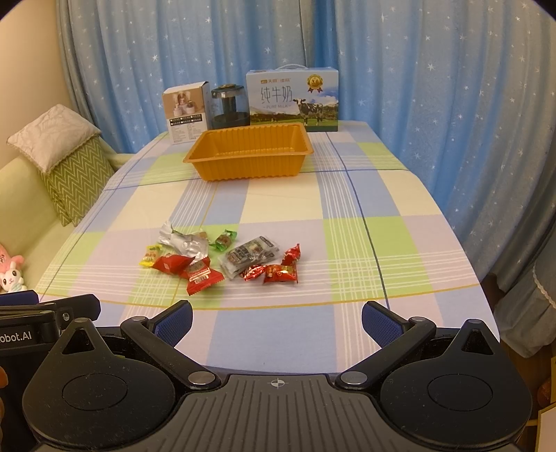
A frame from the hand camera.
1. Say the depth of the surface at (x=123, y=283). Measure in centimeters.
Its depth is about 36.3 cm.
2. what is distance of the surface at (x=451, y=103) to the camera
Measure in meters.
About 0.703 m from the camera.
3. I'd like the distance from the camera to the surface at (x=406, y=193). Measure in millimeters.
That's 496 mm.
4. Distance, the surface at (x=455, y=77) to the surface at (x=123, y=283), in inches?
About 45.1 in.
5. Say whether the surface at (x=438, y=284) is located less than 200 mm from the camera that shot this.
no
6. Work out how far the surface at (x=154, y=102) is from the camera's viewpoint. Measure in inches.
42.5 in, roughly.
